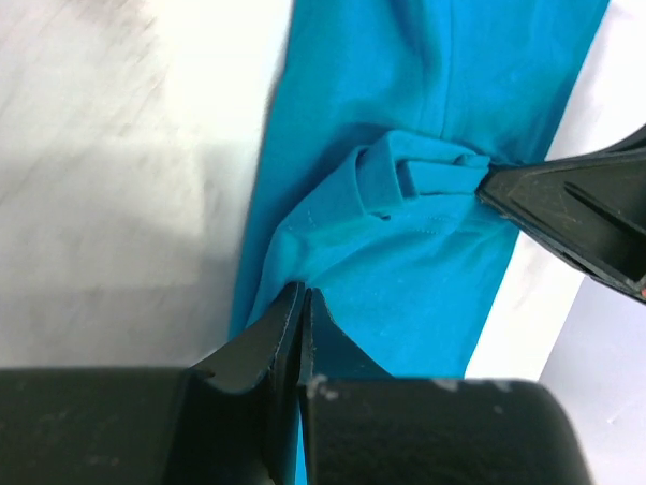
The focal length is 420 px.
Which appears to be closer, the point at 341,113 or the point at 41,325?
the point at 41,325

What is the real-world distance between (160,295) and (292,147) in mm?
58

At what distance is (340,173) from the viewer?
136 mm

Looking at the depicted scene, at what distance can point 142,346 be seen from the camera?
0.118m

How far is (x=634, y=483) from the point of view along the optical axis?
64.5cm

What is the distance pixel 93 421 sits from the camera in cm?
3.0

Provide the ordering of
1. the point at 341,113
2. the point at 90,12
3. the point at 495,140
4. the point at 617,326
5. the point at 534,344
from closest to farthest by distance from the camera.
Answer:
the point at 90,12, the point at 341,113, the point at 495,140, the point at 534,344, the point at 617,326

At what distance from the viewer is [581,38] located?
0.244 m

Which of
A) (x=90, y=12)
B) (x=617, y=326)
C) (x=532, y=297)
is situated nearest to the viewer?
(x=90, y=12)

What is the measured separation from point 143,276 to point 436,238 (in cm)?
13.5

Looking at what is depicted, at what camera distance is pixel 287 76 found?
11.8 cm

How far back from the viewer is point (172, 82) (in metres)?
0.097

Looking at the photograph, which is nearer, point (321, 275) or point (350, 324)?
point (321, 275)

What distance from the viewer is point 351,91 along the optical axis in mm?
131

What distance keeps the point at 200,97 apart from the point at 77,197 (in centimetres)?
3.7

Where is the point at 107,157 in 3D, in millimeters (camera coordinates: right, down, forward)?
(-49, -19, 93)

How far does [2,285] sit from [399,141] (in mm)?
121

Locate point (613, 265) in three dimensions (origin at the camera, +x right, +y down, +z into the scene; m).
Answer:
(0.134, 0.011, 0.193)

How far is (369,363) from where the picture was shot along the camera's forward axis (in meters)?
0.081

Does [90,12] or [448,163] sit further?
[448,163]

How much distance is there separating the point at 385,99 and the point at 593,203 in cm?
11.8

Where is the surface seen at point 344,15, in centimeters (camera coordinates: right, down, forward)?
(0.6, -6.5, 12.0)

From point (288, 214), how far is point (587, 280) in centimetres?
65.0
